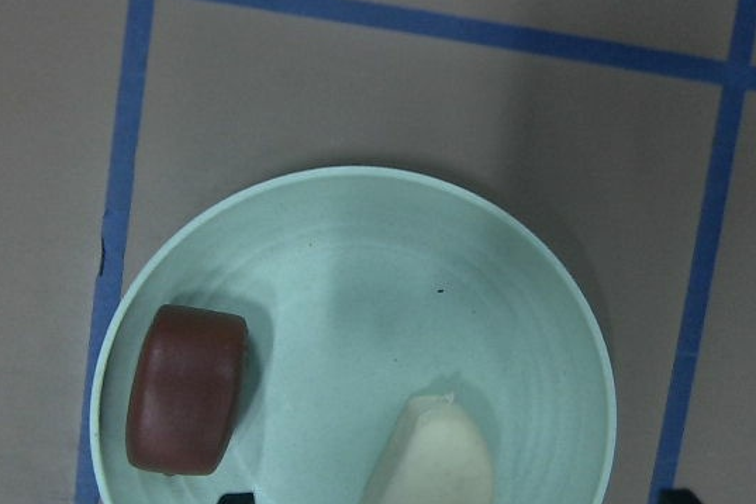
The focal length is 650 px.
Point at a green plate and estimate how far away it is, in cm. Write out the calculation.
Pixel: (383, 285)
Endpoints: (93, 387), (613, 387)
Size in pixels = 613 - 93 = 520 px
True size ≈ 19.6 cm
Distance from the camera = focal length × true size / size in pixels = 650 × 19.6 / 520 = 24.5 cm
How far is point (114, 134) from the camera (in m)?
0.258
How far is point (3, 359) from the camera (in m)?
0.264
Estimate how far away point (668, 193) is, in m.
0.270
